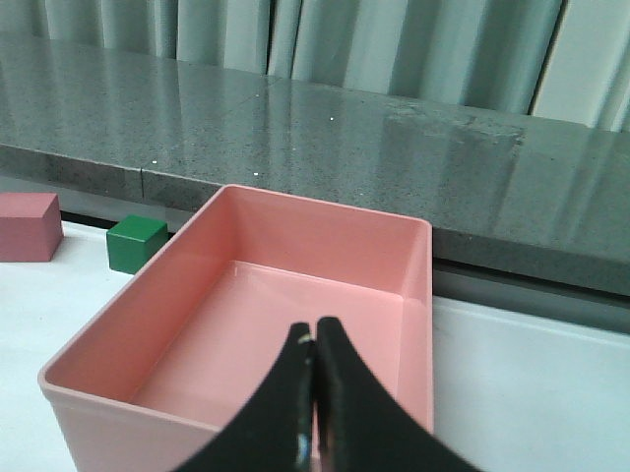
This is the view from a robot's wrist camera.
Answer this for the image: the spot at pixel <374, 192> closer to the camera than the spot at pixel <372, 24>? -> Yes
Give me the depth of the spot at pixel <443, 76>. -> Approx. 38.1 inches
In terms of distance from the camera, does the spot at pixel <332, 218> exceed the spot at pixel <432, 99>? -> No
which one is more distant the spot at pixel <35, 31> or the spot at pixel <8, 322> -> The spot at pixel <35, 31>
need distance the spot at pixel <372, 24> to the spot at pixel <443, 76> -> Approx. 6.8 inches
